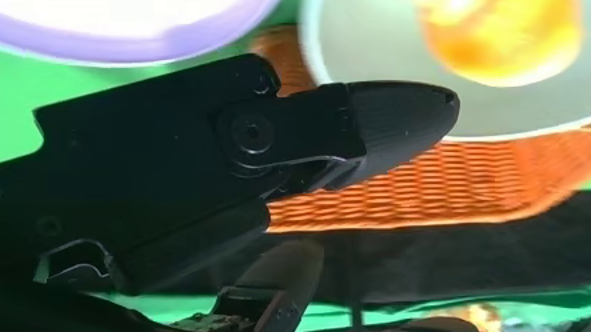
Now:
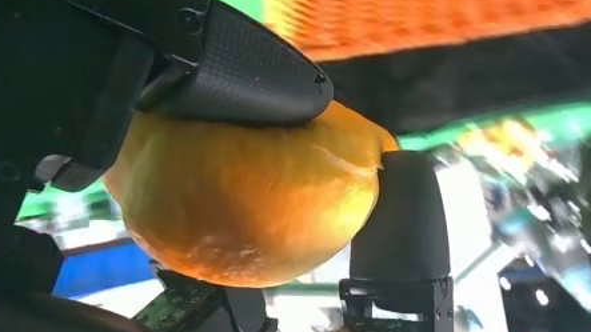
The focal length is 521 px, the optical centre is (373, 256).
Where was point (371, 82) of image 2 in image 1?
[342, 255]
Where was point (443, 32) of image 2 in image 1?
[377, 220]
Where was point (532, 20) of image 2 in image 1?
[460, 217]
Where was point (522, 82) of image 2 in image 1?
[485, 269]
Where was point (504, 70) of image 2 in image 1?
[469, 257]
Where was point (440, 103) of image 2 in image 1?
[407, 281]
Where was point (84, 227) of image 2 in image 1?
out of view
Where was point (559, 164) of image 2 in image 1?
out of view
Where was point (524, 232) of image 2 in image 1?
out of view
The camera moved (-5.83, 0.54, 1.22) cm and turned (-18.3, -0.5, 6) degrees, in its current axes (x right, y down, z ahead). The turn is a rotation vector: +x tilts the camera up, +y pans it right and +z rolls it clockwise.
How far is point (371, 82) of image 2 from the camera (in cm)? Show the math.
Same point in image 1: (342, 255)
Lens distortion: small
Without the rotation = (342, 255) rotated by (18.3, 0.5, -6) degrees = (336, 86)
Disparity in x = 336 - 371 = -35 px
Pixels from centre = 336 - 373 = -37 px
Depth = (focal length * move right - pixels from centre * move ahead) / disparity = (521 * (-5.83) - (-37) * 1.22) / (-35) = (-3037.43 - (-45.14)) / (-35) = -2992.29 / (-35) = 85.5 cm
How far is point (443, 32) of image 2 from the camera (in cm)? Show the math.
Same point in image 1: (377, 220)
Lens distortion: small
Without the rotation = (377, 220) rotated by (18.3, 0.5, -6) degrees = (369, 43)
Disparity in x = 369 - 443 = -74 px
Pixels from centre = 369 - 373 = -4 px
Depth = (focal length * move right - pixels from centre * move ahead) / disparity = (521 * (-5.83) - (-4) * 1.22) / (-74) = (-3037.43 - (-4.88)) / (-74) = -3032.55 / (-74) = 41.0 cm
